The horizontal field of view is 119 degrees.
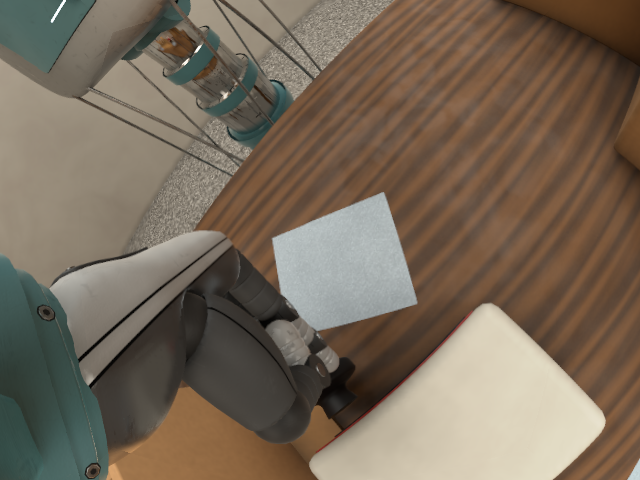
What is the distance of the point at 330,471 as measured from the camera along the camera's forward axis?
136 mm

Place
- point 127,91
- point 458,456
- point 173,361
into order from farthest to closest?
1. point 127,91
2. point 458,456
3. point 173,361

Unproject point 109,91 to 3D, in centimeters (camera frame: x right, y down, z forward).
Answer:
(-109.8, -77.4, 120.6)

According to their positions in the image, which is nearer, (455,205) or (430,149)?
(455,205)

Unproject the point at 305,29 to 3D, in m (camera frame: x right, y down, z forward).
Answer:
(-0.088, -1.277, 1.560)

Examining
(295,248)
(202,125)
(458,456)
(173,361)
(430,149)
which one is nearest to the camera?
(173,361)

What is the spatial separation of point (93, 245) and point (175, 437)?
208.0 centimetres

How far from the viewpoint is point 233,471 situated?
0.17 metres

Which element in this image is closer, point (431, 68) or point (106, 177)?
point (431, 68)

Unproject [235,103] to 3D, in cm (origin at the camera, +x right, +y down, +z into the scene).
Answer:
(-16.3, -26.4, 53.8)

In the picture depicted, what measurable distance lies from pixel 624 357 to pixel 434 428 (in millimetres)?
172

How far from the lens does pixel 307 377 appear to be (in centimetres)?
11.4

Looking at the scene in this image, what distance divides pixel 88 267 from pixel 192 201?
5.514ft

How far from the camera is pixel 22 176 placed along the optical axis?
3.563 ft

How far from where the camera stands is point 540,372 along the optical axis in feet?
0.34

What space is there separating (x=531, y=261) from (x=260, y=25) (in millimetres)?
1912

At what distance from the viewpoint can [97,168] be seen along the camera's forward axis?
141.7cm

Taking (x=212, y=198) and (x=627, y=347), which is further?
(x=212, y=198)

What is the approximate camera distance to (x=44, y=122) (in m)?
1.04

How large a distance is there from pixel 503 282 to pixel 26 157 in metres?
1.95

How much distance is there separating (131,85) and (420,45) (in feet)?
5.27

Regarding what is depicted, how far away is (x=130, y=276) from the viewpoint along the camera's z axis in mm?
64

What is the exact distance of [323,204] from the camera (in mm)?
288
